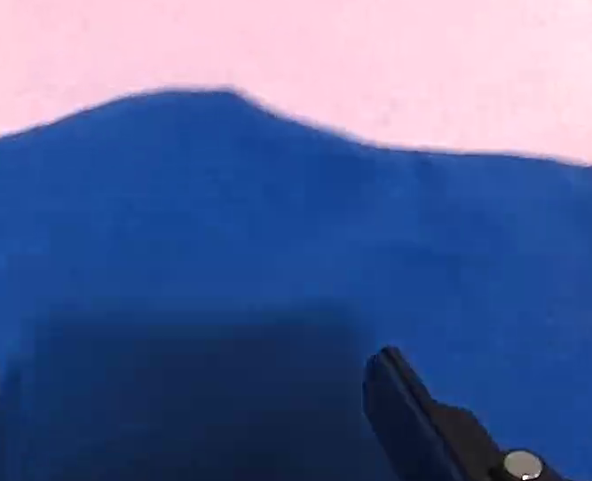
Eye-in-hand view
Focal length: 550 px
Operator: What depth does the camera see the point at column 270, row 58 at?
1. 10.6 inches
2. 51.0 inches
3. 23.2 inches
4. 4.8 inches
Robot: 1
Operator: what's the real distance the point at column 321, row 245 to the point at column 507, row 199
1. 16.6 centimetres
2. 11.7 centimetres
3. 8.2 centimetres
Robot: 3
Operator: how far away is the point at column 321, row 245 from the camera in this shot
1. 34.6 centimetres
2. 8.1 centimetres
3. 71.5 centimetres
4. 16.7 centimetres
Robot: 4
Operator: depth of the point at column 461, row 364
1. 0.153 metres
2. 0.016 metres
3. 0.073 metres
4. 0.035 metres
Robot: 1
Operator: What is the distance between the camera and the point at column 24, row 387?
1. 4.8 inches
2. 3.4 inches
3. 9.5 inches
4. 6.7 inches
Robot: 1
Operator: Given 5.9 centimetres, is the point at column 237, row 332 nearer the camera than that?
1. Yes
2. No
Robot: 2
